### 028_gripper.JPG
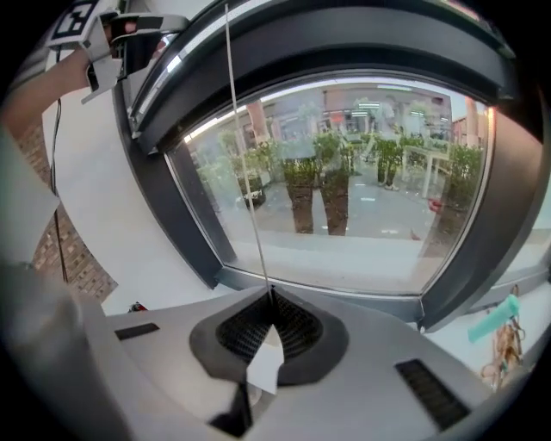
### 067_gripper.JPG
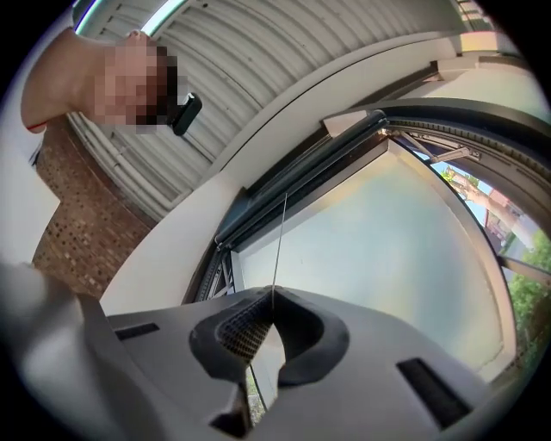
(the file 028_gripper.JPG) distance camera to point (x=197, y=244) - 516mm.
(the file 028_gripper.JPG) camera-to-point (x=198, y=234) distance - 515mm.
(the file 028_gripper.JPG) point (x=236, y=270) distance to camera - 617mm.
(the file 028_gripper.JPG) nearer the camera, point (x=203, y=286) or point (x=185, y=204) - Point (x=185, y=204).
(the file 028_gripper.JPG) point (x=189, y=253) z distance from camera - 490mm.
